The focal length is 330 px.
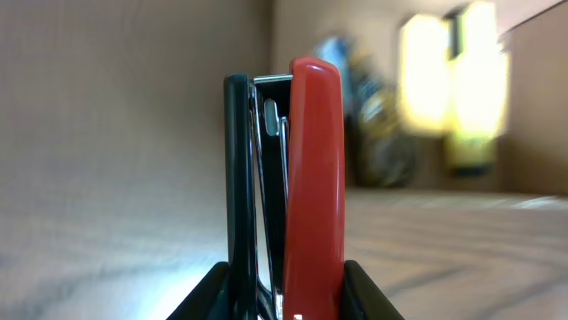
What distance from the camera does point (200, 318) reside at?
0.206ft

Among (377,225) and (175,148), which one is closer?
(175,148)

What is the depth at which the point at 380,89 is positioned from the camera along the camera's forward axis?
0.722ft

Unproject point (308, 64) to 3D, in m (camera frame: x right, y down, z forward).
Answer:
(0.006, -0.024, 0.082)

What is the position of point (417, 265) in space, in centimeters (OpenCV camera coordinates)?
(9.8, 7.8, 23.7)

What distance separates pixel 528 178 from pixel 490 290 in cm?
9.1

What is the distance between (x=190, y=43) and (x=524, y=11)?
0.232m

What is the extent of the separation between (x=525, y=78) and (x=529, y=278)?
0.156m

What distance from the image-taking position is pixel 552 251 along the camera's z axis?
0.850ft

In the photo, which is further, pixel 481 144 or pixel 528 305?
pixel 528 305

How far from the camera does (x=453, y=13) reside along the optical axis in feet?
0.757

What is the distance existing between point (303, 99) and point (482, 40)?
0.202m

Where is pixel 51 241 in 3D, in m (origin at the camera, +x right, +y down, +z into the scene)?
(-0.140, 0.049, 0.193)

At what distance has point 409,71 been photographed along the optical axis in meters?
0.225

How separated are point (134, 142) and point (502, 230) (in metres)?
0.278

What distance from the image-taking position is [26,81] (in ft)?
0.639

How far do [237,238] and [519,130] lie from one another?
0.243m

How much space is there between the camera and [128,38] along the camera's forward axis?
20.7 centimetres

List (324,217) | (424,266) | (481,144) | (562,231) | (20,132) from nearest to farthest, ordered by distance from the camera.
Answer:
(324,217) → (20,132) → (481,144) → (424,266) → (562,231)

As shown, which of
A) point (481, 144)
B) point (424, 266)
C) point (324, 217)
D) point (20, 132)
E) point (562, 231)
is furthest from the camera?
point (562, 231)

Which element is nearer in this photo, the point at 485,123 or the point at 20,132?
the point at 20,132

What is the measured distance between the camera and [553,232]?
26.0 centimetres

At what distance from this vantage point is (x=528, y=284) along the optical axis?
0.832ft
